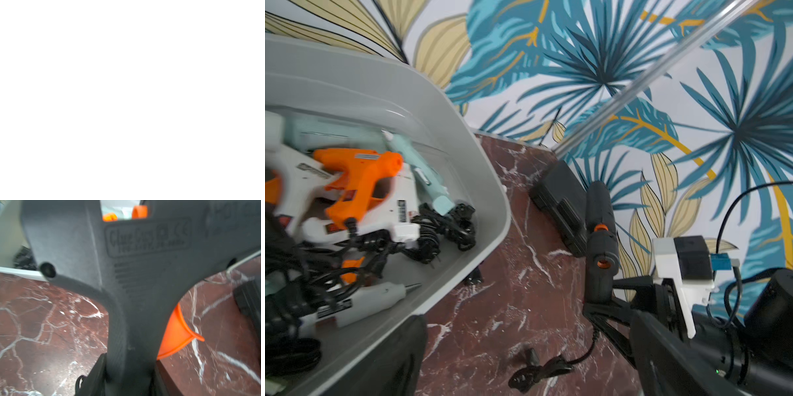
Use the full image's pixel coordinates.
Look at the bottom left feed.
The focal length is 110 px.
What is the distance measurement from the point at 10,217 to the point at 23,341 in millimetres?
330

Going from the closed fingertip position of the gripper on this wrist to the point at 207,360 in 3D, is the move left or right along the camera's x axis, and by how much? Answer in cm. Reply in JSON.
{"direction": "right", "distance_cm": 17.6}

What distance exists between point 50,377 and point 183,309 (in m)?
0.354

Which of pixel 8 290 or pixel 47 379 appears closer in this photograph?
pixel 47 379

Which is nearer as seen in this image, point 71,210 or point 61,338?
point 71,210

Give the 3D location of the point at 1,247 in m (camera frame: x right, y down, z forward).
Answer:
(-0.345, -0.126, 0.283)

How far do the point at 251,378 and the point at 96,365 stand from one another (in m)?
0.348

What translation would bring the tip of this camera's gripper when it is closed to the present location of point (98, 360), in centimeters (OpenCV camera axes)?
(-2.2, -0.5, -1.3)

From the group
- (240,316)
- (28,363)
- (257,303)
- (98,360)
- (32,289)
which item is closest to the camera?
(98,360)

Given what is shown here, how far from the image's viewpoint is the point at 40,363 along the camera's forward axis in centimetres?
25.9

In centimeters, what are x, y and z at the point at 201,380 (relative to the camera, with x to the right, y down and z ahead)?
(15.5, 16.6, 24.4)

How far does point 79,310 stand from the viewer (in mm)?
295

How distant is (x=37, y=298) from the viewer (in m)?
0.307

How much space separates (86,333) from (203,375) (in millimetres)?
283

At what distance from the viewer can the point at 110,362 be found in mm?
64

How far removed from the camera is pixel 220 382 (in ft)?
0.796

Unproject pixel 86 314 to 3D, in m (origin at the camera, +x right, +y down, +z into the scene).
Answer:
(-0.119, 0.041, 0.291)

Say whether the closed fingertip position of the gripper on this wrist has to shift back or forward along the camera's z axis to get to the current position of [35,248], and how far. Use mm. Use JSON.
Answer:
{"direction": "back", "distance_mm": 57}

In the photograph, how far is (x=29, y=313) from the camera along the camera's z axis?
29.4 cm

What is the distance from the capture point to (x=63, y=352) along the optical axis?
0.869ft

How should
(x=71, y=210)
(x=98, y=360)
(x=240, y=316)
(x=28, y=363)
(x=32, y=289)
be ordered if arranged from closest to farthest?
1. (x=71, y=210)
2. (x=98, y=360)
3. (x=28, y=363)
4. (x=240, y=316)
5. (x=32, y=289)

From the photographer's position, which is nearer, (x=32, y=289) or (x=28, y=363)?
(x=28, y=363)

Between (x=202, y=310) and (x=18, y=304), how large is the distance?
505mm

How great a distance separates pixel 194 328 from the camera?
0.276 m

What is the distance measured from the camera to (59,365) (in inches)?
10.09

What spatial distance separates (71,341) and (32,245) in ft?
0.936

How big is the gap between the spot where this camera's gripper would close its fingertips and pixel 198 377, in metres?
0.240
